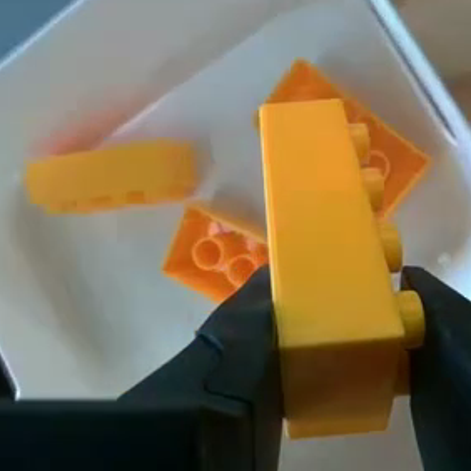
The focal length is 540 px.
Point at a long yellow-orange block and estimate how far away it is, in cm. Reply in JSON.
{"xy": [348, 323], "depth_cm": 8.3}
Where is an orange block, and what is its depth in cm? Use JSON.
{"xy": [217, 253], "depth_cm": 22.2}
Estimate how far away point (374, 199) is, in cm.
11.0
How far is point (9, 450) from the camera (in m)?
0.035
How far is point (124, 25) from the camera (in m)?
0.190
